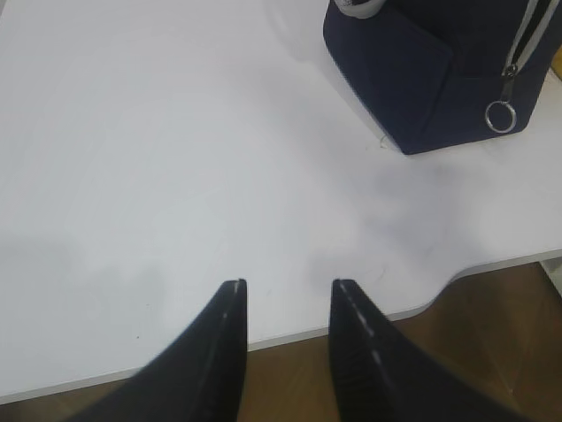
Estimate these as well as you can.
- pixel x=59, y=295 z-depth: 0.366 metres
- measured distance pixel x=78, y=220 to pixel x=59, y=295: 0.076 metres
- pixel x=181, y=226 to pixel x=354, y=26 dist: 0.284 metres
- pixel x=50, y=233 or pixel x=354, y=26 farther away: pixel x=354, y=26
